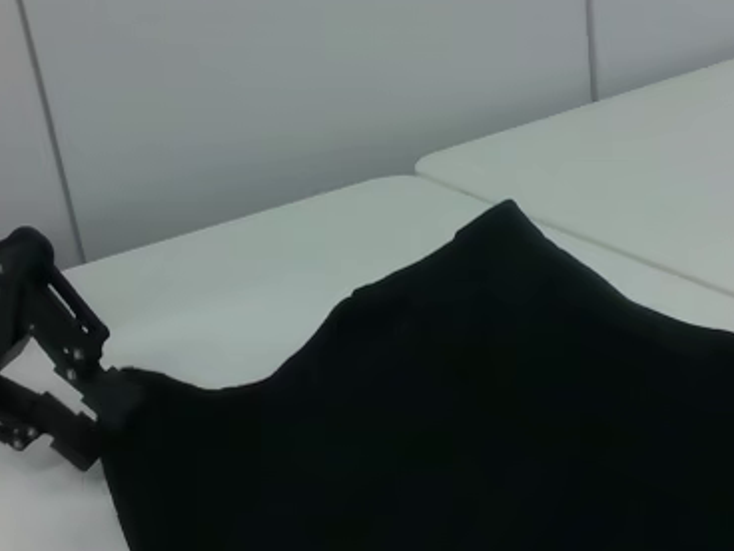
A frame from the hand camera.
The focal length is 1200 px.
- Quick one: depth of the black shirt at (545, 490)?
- 43.3cm
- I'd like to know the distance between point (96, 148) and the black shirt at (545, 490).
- 44.5cm
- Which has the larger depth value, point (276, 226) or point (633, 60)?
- point (633, 60)
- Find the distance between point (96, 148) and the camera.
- 77.5cm
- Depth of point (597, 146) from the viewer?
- 80.6cm
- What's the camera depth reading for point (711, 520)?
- 40.6cm
